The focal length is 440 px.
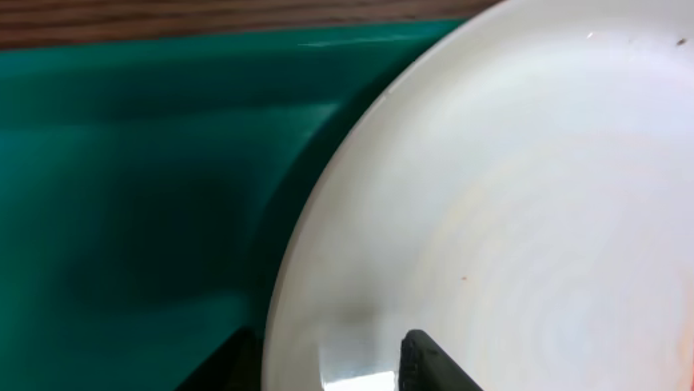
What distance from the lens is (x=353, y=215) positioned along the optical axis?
0.366ft

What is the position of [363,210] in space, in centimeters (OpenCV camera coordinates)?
(0.4, 0.4, 11.2)

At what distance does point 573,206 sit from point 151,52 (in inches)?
4.72

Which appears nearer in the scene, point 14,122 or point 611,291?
point 14,122

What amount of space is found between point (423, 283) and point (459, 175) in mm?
31

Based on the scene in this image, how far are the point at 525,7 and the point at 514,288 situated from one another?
0.075 metres

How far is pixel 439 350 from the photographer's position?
0.082 m

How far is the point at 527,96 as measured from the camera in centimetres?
11.7

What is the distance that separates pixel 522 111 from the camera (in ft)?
0.387

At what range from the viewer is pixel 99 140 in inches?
4.40

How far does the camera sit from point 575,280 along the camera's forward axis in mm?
127

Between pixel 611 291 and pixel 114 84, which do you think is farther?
pixel 611 291

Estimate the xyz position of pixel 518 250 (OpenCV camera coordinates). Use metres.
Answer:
(0.048, 0.015, 0.123)

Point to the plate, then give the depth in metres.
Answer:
(543, 208), 0.123 metres

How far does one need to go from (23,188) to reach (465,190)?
0.117m

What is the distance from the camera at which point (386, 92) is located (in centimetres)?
11.0

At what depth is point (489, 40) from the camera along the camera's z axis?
111 mm

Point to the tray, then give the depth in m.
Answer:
(78,208), 0.112 m
